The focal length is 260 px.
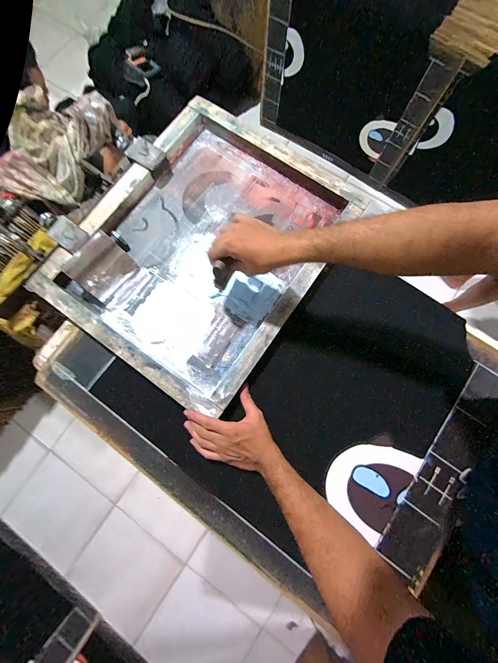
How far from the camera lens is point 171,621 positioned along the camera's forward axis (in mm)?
1068

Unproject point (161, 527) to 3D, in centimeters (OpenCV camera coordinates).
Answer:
(-40.1, 89.8, 117.7)

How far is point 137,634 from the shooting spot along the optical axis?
1092 mm

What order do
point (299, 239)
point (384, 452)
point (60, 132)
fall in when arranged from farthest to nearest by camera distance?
point (60, 132), point (384, 452), point (299, 239)

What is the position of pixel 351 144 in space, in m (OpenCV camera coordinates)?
(0.520, -0.945, 1.304)

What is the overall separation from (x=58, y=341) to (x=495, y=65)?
1584 millimetres

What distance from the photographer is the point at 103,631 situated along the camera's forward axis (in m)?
1.079

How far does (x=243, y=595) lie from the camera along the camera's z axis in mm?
1117

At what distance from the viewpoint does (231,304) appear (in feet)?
1.766

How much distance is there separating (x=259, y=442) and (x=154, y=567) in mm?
1309

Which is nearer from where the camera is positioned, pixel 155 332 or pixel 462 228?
pixel 462 228

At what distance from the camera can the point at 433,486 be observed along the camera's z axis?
18.45 inches

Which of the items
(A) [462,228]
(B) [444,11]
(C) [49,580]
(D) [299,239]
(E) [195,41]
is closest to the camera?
(A) [462,228]

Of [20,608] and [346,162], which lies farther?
[346,162]

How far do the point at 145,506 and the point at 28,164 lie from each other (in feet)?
4.425

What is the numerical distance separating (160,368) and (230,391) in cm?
13.9

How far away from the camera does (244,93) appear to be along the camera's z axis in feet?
4.794

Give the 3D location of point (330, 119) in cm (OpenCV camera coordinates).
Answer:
(39.8, -104.3, 126.7)

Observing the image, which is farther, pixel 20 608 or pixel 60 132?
pixel 20 608

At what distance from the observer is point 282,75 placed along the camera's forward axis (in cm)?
122.8

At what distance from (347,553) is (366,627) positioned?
5.9 cm

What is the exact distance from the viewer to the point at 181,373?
0.510 meters

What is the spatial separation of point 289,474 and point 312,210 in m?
0.534
